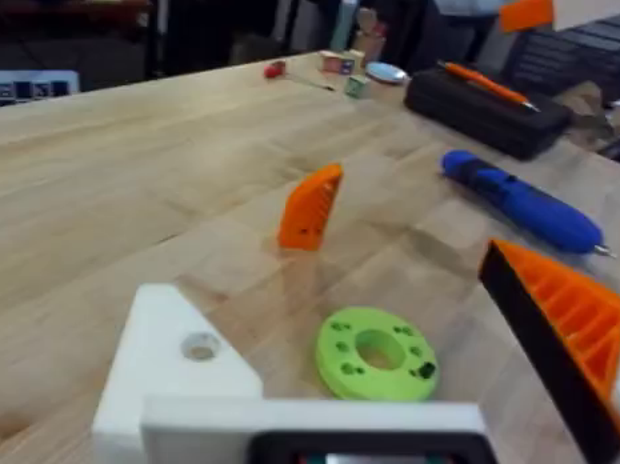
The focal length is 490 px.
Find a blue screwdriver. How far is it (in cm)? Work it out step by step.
Position in the image: (524, 203)
Edge pixels: (514, 223), (533, 187)
Span in pixels = √((533 - 514)² + (223 - 187)²) = 41 px
Real span ≈ 4.8 cm
Distance from the camera = focal length · real span / span in pixels = 490 · 4.8 / 41 = 57.4 cm
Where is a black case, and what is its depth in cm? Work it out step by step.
Position in the image: (483, 107)
Edge pixels: (405, 90), (557, 135)
Span in pixels = √((557 - 405)² + (135 - 90)²) = 159 px
Real span ≈ 25.3 cm
Distance from the camera = focal length · real span / span in pixels = 490 · 25.3 / 159 = 78.0 cm
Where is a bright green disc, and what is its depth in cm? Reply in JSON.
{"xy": [379, 355], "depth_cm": 37.7}
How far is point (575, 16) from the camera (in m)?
0.315
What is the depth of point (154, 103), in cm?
68.2
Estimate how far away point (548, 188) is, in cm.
69.4
